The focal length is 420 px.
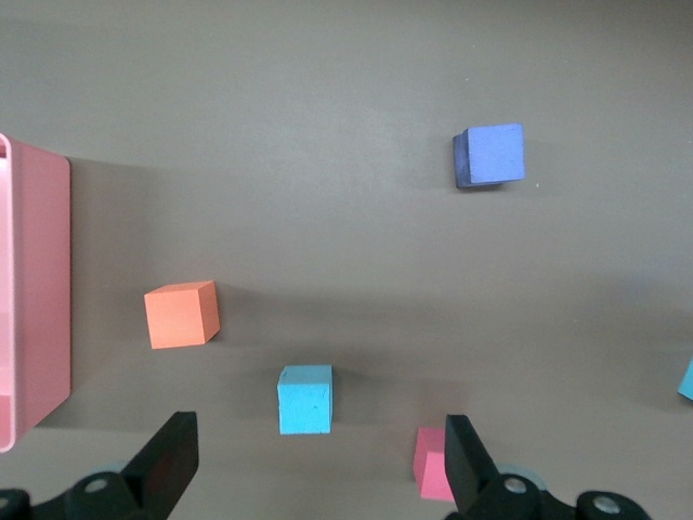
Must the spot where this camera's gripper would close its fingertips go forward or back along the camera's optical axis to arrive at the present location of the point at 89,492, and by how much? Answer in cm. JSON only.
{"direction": "back", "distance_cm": 6.5}

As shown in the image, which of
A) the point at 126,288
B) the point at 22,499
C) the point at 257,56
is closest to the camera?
the point at 22,499

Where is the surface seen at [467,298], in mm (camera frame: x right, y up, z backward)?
(146, -42, -522)

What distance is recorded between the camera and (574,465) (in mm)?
553

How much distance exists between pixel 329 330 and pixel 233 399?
15.3 cm

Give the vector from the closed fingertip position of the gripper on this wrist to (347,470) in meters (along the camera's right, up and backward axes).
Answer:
(0.007, -0.209, -0.385)

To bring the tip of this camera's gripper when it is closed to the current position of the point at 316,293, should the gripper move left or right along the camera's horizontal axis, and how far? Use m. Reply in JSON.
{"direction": "left", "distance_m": 0.031}

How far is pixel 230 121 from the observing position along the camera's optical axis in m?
0.492

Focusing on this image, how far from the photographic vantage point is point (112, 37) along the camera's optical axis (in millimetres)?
478

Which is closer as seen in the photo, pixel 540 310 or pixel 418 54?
pixel 418 54

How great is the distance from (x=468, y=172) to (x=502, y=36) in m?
0.175

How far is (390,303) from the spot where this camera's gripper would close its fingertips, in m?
0.363

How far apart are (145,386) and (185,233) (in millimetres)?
203

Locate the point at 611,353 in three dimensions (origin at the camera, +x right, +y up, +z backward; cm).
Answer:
(33.6, -11.4, -53.4)

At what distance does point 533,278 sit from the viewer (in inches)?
20.49

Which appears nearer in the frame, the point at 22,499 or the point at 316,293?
the point at 22,499

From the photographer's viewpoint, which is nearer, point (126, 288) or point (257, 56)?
point (257, 56)

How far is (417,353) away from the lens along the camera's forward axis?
20.90 inches

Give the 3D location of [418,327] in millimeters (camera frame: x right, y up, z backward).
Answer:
(86, -79, -527)

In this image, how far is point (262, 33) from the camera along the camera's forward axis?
1.573ft

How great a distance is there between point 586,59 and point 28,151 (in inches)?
24.34

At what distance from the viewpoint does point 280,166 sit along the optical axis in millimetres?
499

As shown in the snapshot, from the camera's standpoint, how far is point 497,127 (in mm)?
442

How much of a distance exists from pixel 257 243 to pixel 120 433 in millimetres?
308

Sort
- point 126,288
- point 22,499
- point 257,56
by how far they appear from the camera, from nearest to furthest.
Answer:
point 22,499
point 257,56
point 126,288

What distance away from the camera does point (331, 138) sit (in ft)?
1.626

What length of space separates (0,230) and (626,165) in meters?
0.761
